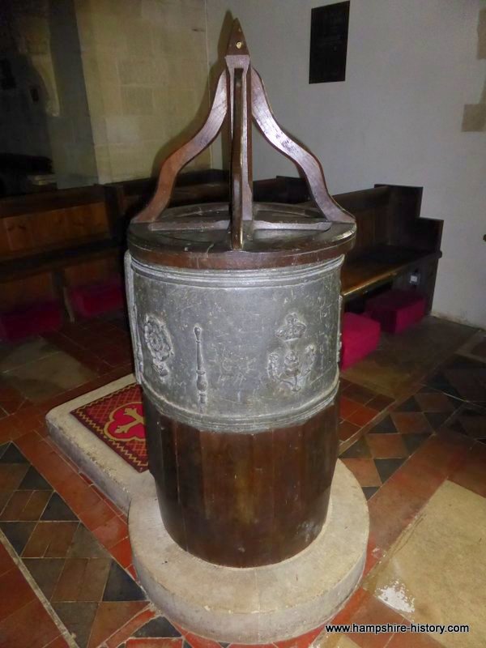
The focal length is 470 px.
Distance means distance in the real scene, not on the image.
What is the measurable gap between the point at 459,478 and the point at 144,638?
1656 millimetres

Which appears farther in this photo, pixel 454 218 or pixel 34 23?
pixel 34 23

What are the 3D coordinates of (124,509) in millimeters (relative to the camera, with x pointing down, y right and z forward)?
(876, -562, 2234)

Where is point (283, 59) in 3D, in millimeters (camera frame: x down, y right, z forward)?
(-2644, 409, 4719)

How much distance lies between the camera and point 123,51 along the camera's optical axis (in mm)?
4859

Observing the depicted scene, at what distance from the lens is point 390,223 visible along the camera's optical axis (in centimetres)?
439

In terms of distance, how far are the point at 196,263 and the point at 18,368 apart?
110 inches

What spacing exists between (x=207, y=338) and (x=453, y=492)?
1678mm

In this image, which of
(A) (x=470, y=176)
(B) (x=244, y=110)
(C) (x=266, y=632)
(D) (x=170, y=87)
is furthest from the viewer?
(D) (x=170, y=87)

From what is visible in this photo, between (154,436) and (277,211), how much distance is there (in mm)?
954

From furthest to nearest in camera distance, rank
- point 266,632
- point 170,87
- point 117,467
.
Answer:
point 170,87 > point 117,467 > point 266,632

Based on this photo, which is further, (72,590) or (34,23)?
(34,23)

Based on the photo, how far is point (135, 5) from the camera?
15.8 feet

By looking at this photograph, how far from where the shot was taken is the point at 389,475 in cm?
245

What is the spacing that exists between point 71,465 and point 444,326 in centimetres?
322

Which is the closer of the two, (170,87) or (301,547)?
(301,547)

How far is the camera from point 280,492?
1.60 m

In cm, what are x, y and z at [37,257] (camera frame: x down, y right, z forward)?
(-58, -179, 412)

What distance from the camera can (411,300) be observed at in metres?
4.13

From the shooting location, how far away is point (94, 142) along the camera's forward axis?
4887mm

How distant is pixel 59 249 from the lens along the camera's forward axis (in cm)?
436

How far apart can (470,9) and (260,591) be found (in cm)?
402
